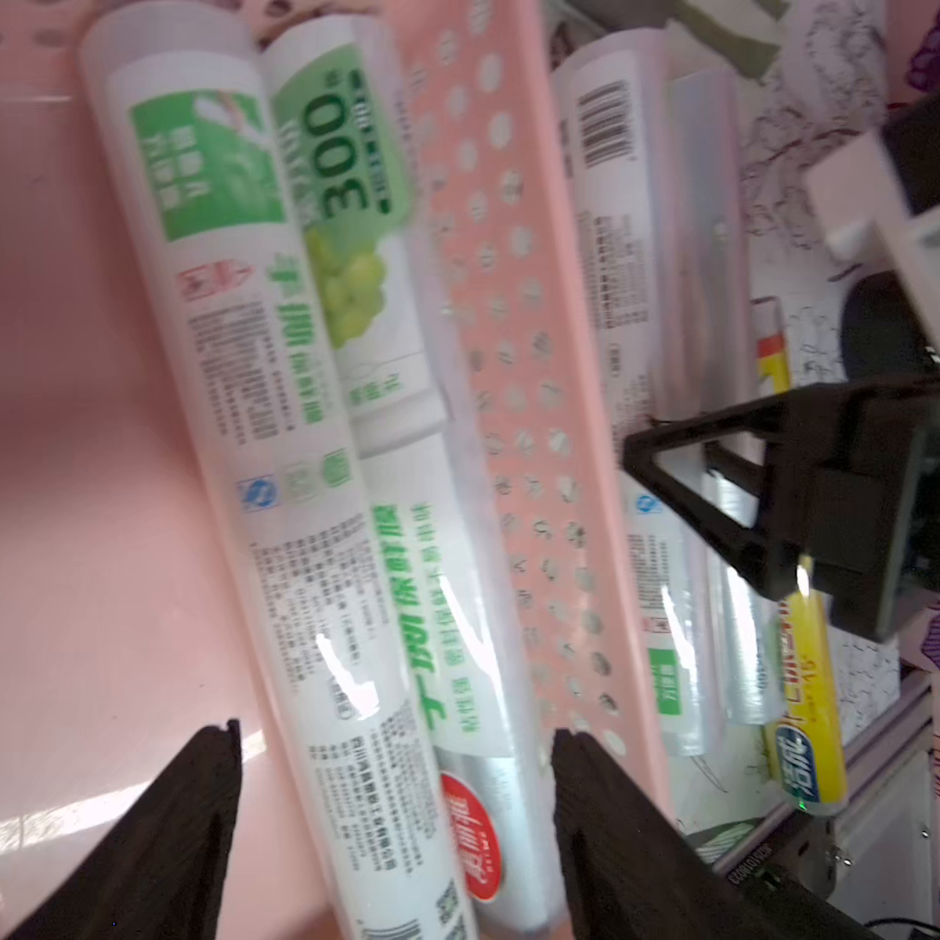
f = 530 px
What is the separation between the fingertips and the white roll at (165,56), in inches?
6.3
